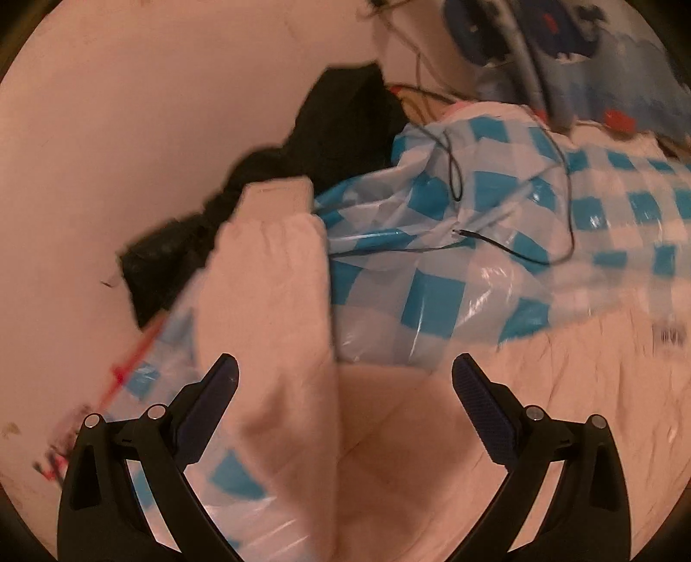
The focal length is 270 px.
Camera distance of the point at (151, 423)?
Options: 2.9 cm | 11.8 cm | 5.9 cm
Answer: 5.9 cm
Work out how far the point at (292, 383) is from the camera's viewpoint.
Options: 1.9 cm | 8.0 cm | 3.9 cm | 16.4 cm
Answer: 16.4 cm
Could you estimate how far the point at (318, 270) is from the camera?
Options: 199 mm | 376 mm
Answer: 199 mm
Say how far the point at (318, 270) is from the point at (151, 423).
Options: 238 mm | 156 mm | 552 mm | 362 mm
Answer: 156 mm
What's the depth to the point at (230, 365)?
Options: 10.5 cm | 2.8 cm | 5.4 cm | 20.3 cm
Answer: 10.5 cm
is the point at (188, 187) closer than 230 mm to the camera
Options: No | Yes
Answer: No
